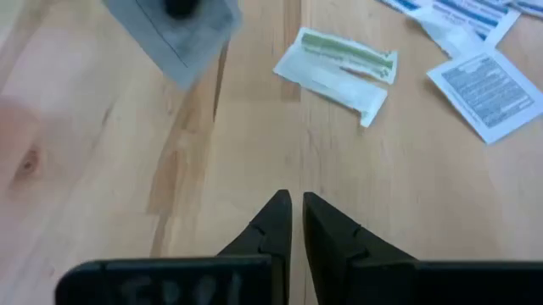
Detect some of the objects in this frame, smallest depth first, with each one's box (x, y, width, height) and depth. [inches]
white paper packet: [428, 49, 115, 95]; 5.8 in
white paper packet: [273, 44, 115, 83]; 6.0 in
white paper packet: [294, 27, 104, 57]; 6.3 in
white paper packet: [406, 6, 78, 52]; 6.4 in

